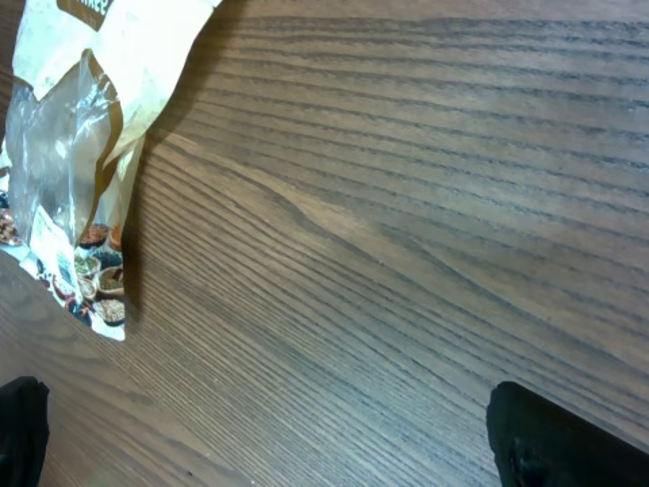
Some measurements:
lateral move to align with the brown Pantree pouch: Left: 8 cm
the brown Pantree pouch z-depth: 20 cm
